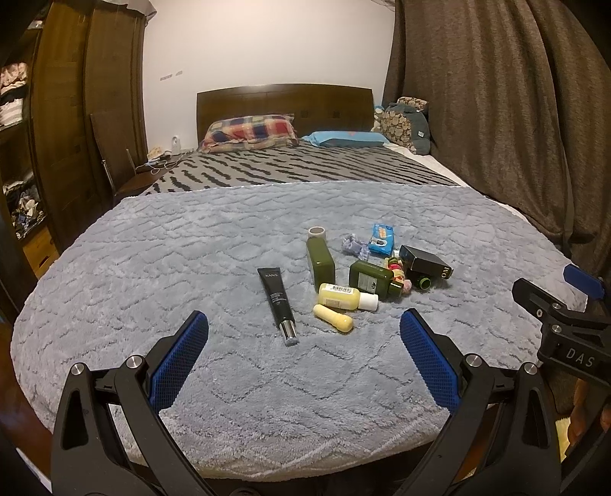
<question>Give the pixel coordinates of a plaid pillow.</question>
<answer>(250, 131)</answer>
<question>Which of the two, the chair or point (160, 255), is further from the camera?</question>
<answer>the chair</answer>
<question>Tell me by how much point (200, 268) is farther from the camera than the black box located at (426, 261). Answer in cm. No need to be exact.</question>
<answer>6 cm</answer>
<question>Compare the small yellow tube located at (332, 318) with point (311, 175): which one is closer to the camera?</question>
<answer>the small yellow tube located at (332, 318)</answer>
